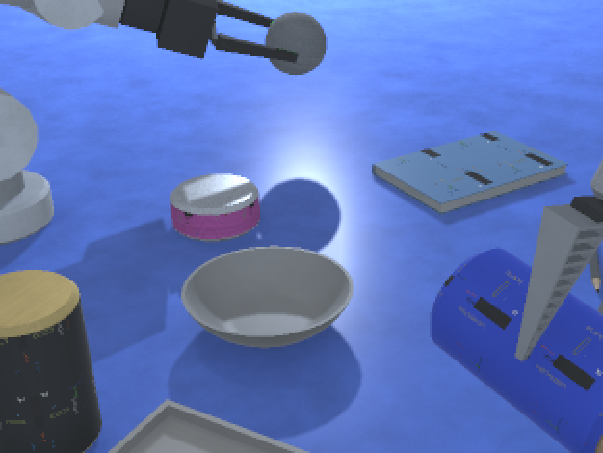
(1) what is distance of the can seen at 29,369 to the camera
Solution: Approx. 52.8 cm.
(2) Tell me the distance from the viewpoint to the jar seen at 565,369.
Solution: Approx. 48.6 cm.
(3) What's the distance to the surface at 365,380 from the camera position?
Solution: Approx. 63.9 cm.
(4) In this picture, how far from the camera is the surface at 22,320?
Solution: Approx. 52.1 cm.
(5) How far from the camera would you say the surface at 210,280 is?
Solution: Approx. 73.0 cm.
(6) Give the depth of the surface at 336,243 relative to the camera.
Solution: Approx. 82.4 cm.
